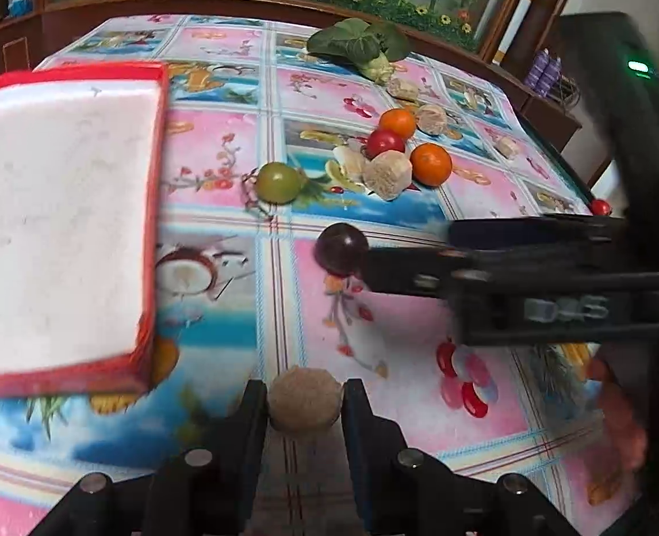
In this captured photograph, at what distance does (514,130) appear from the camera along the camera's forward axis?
1.723ft

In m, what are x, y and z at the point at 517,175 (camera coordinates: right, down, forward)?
(0.230, -0.116, 0.380)

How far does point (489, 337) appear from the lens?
0.302 feet

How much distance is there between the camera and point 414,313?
18.9cm

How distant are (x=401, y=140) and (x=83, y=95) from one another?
0.286 metres

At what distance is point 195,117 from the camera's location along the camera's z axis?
25.9 centimetres

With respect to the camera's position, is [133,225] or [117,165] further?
[117,165]

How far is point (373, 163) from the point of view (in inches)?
9.56

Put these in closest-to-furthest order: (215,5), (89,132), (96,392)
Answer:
1. (96,392)
2. (89,132)
3. (215,5)

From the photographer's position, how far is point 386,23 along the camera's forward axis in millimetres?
403

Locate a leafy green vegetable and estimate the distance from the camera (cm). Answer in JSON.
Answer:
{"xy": [360, 44], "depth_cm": 40.5}

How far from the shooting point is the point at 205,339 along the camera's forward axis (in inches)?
5.70

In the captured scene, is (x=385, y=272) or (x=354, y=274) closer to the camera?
(x=385, y=272)

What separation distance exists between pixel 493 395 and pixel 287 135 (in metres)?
0.237

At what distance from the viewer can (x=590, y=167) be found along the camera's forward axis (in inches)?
53.20

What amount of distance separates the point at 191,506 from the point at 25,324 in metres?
0.126

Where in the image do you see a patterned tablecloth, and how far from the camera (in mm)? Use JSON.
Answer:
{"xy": [216, 305], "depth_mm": 157}

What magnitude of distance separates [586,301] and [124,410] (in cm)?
16.3

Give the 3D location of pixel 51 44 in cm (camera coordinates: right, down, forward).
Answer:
(-99.1, -87.1, 80.3)
